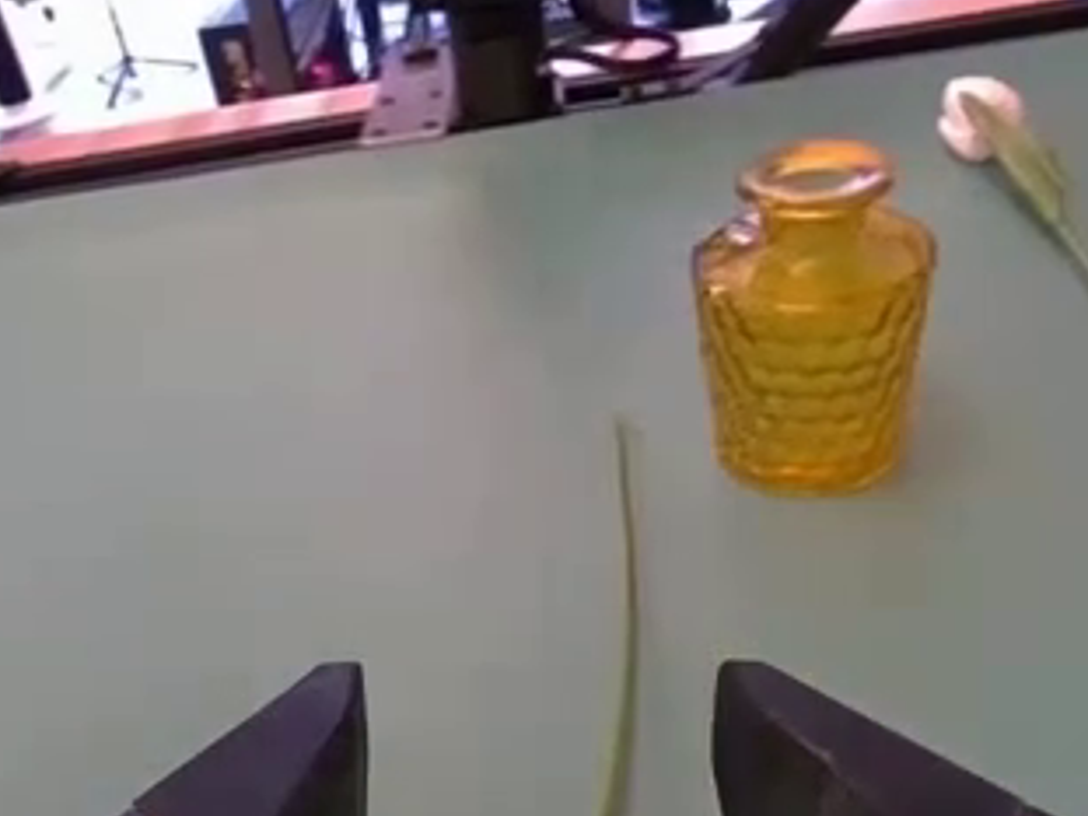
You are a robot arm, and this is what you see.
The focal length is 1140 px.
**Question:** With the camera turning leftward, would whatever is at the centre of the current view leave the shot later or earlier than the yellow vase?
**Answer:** later

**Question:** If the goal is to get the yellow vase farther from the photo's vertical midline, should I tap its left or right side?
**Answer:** left

